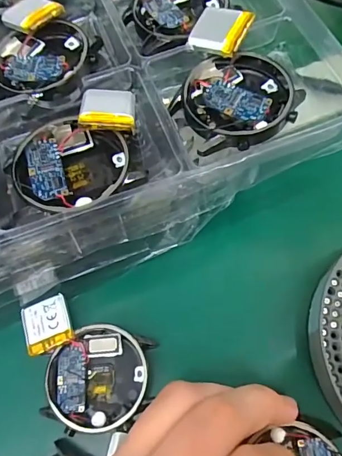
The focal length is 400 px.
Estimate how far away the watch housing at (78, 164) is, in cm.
15.6
